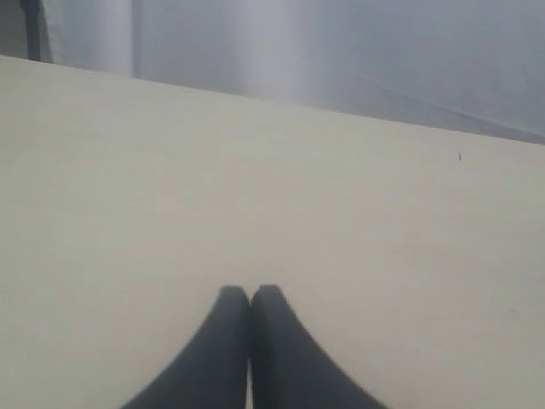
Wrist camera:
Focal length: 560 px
Camera distance of the surface at x=348, y=176 (cm)?

57.7

How far apart are the surface at x=311, y=157 and the surface at x=357, y=225 in real space, point to point (cm)?

12.3

checking depth order, the surface at x=311, y=157 or the surface at x=190, y=74 nearer the camera?

surface at x=311, y=157

